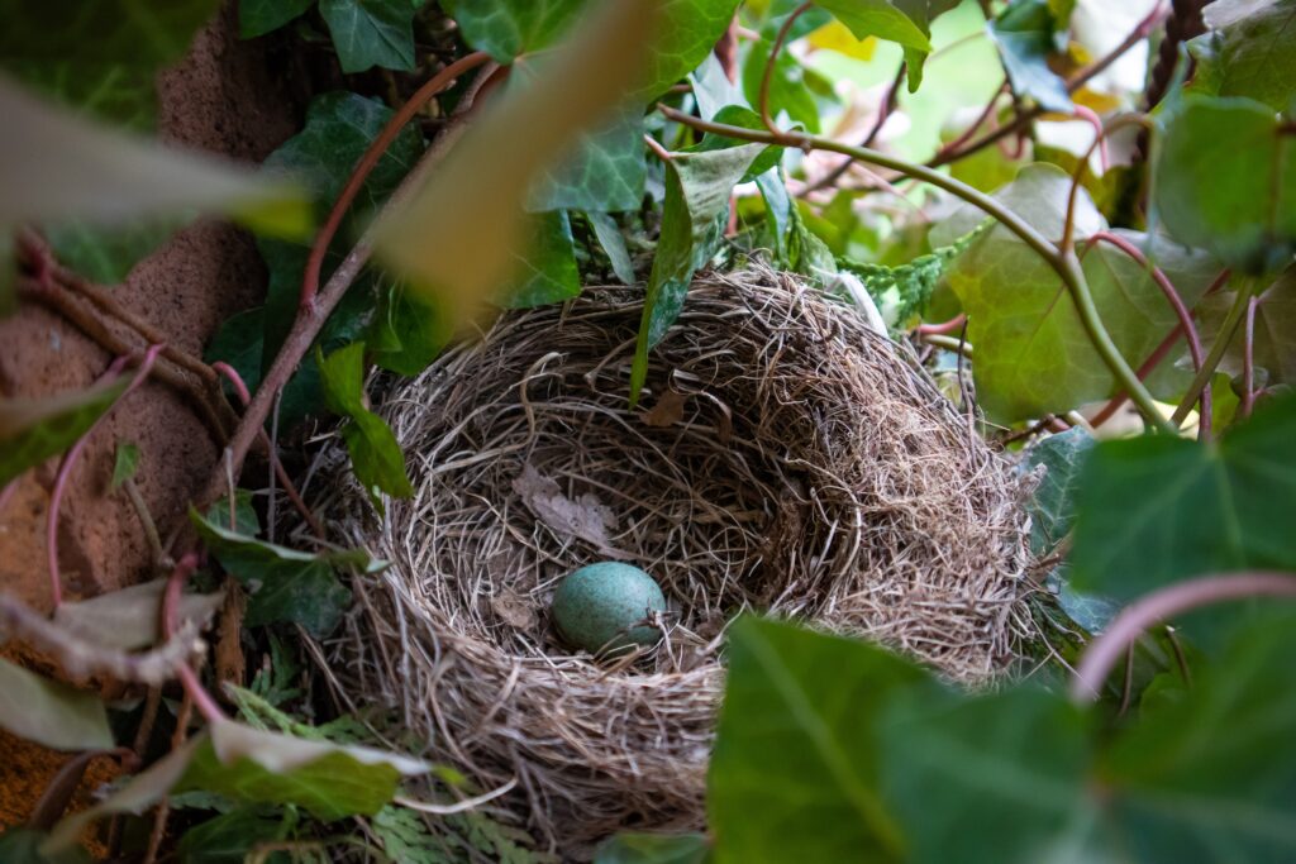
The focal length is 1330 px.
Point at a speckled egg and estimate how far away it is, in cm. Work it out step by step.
Pixel: (606, 607)
Endpoints: (553, 609), (665, 605)
Size in the image = √((665 − 553)² + (609 − 605)²) = 112 px
Real size ≈ 3.0 cm
Depth = focal length × real size / size in the image = 1330 × 3.0 / 112 = 35.6 cm
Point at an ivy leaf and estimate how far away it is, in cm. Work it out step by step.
Pixel: (1043, 310)
Endpoints: (958, 297), (1191, 305)
Size in the image = √((1191 − 958)² + (305 − 297)²) = 233 px
Real size ≈ 5.9 cm
Depth = focal length × real size / size in the image = 1330 × 5.9 / 233 = 33.7 cm
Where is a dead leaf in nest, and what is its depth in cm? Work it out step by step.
Pixel: (567, 509)
Endpoints: (515, 478), (624, 554)
Size in the image = √((624 − 515)² + (554 − 478)²) = 133 px
Real size ≈ 3.9 cm
Depth = focal length × real size / size in the image = 1330 × 3.9 / 133 = 39.0 cm
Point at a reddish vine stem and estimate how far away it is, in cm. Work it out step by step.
Pixel: (325, 295)
Endpoints: (181, 529), (473, 55)
Size in the image = √((473 − 181)² + (529 − 55)²) = 557 px
Real size ≈ 11.7 cm
Depth = focal length × real size / size in the image = 1330 × 11.7 / 557 = 27.9 cm
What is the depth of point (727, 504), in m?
0.387
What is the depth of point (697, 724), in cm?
28.2
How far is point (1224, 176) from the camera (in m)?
0.230
